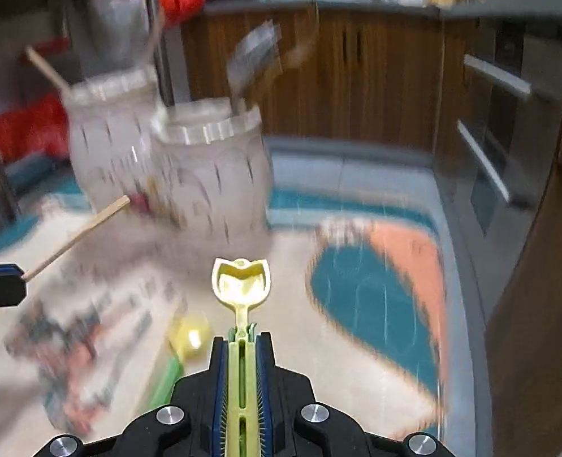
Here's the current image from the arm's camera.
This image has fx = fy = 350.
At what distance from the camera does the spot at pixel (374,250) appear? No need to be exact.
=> 26 centimeters.
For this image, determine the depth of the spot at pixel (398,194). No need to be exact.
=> 138 centimeters.
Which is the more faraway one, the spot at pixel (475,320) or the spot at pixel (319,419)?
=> The spot at pixel (475,320).
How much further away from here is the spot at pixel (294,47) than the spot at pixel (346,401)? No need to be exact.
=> 124 centimeters.
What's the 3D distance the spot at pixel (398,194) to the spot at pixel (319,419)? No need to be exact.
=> 141 centimeters.
